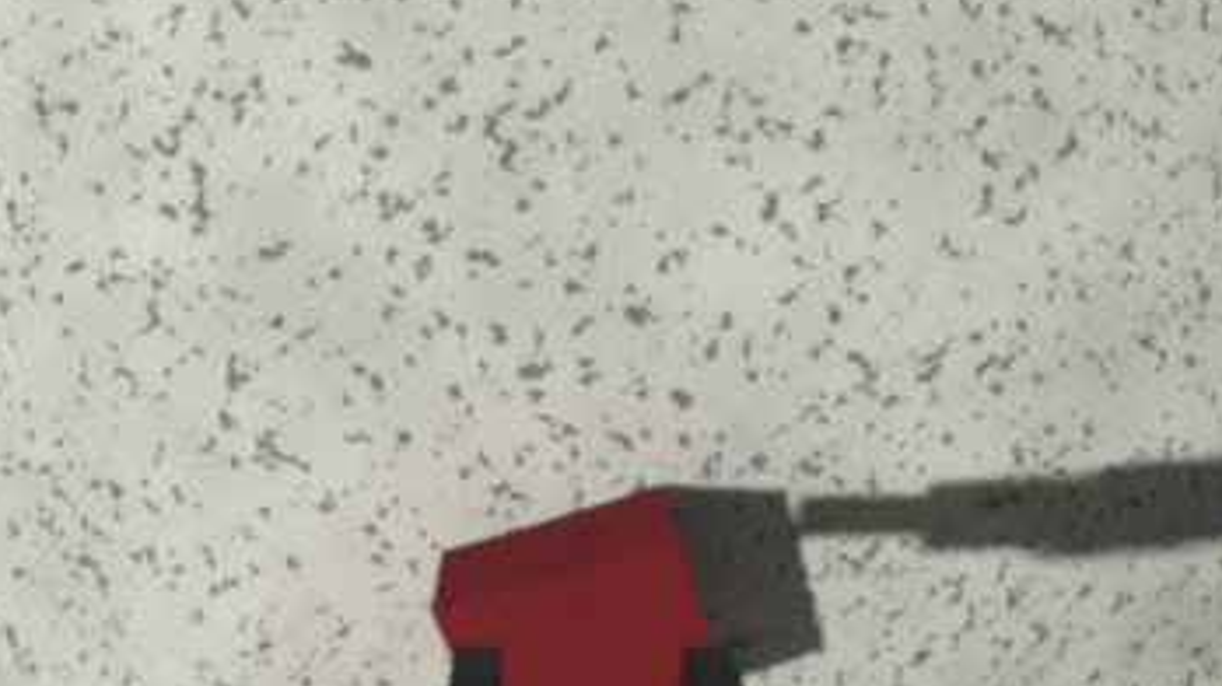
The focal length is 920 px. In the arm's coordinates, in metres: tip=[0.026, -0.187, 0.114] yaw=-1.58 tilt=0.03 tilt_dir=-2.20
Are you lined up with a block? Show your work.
Block: at (579, 628)
Going straight down, the gripper lands at: (571, 499)
Error right in the image ≈ 0.001 m
Error up in the image ≈ -0.021 m
Image right, in the arm's axes = (cos(yaw), sin(yaw)) = (cos(-1.58), sin(-1.58)) = (-0.009, -1.000)
Image up, in the arm's axes = (-sin(yaw), cos(yaw)) = (1.000, -0.009)
Move = error right × image right + error up × image up = 0.001 × (-0.009, -1.000) + (-0.021) × (1.000, -0.009) = (-0.021, -0.001) m
New position = tip + move = (0.026, -0.187) + (-0.021, -0.001) = (0.005, -0.188) m
Distance to move = √((-0.021)² + (-0.001)²) = 0.021 m
Lined up (within 0.02 m)? 0.021 ≥ 0.02, so no
